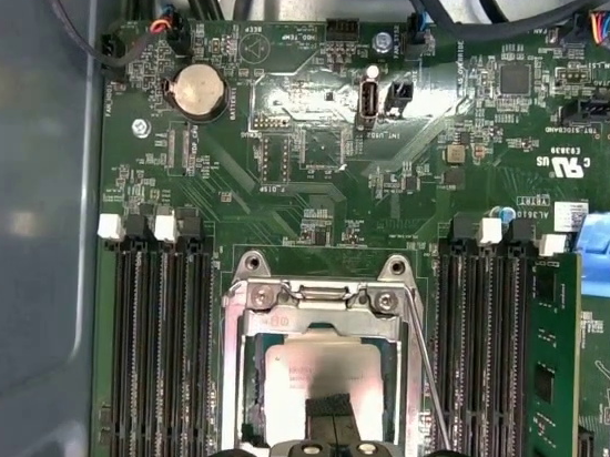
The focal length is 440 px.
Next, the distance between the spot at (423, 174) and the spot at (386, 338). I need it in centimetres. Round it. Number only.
6
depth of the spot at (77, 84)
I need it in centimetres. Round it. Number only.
16
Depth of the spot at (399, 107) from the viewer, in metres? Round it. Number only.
0.17
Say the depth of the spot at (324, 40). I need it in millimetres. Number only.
174
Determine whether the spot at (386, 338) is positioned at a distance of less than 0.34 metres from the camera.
yes
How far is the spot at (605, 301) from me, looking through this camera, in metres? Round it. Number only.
0.17
